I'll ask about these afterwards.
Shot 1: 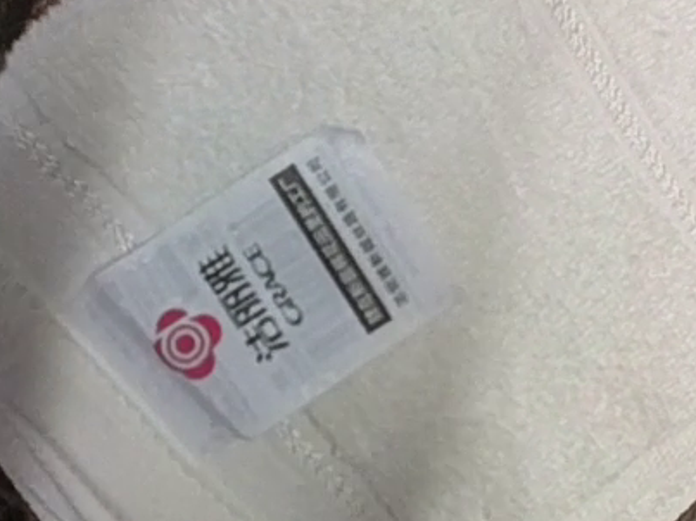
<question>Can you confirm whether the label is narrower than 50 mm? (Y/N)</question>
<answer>Y.</answer>
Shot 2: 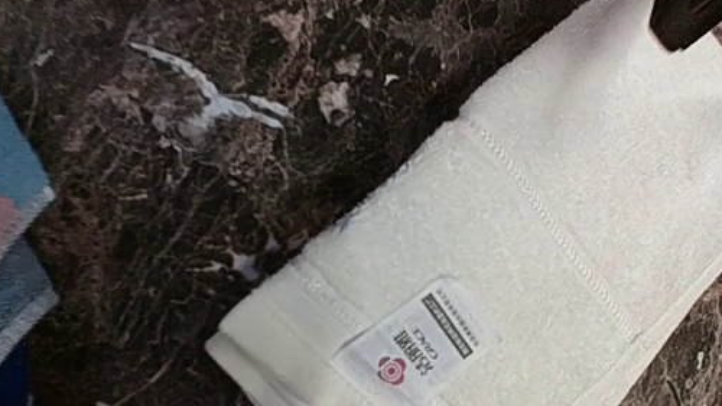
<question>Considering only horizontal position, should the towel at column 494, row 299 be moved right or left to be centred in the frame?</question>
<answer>Left.</answer>
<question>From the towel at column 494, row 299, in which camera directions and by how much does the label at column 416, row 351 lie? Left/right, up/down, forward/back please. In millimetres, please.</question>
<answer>Left: 27 mm; down: 16 mm; back: 3 mm.</answer>
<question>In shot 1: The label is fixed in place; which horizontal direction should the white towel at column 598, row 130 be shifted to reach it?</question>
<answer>Left.</answer>
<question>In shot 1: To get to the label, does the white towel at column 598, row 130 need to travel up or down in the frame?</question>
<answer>Down.</answer>
